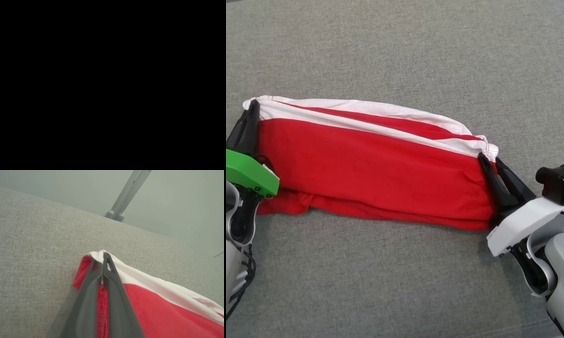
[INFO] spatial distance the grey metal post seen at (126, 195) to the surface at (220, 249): 120 centimetres
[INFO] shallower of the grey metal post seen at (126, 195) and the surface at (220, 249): the grey metal post seen at (126, 195)
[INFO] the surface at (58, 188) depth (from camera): 43 centimetres
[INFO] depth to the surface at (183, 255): 34 centimetres
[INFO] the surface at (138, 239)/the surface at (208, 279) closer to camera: the surface at (138, 239)
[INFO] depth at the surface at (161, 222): 73 centimetres
